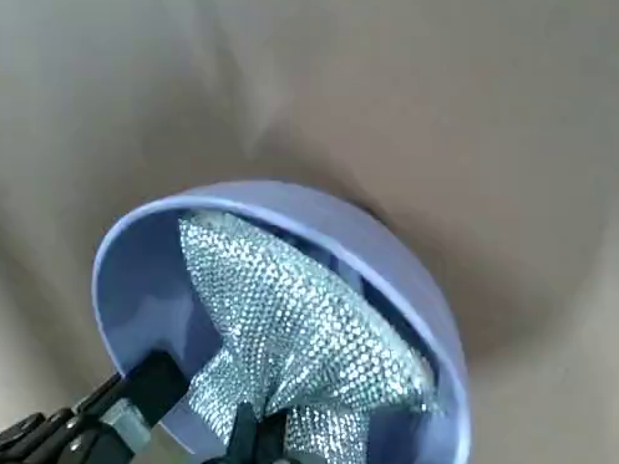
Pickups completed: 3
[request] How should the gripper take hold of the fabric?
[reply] Pinch a gathered fold of it gently and lift slowly so the bowl doesn't get dragged along.
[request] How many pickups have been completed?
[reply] 3 pickups
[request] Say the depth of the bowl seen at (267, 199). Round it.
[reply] About 0.13 m
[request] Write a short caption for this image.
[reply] A robot gripper reaching for sparkly cloth in a bowl.
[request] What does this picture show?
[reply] A black gripper is at a shiny, silvery piece of fabric bunched up inside a bluish-purple bowl on a plain brownish surface.
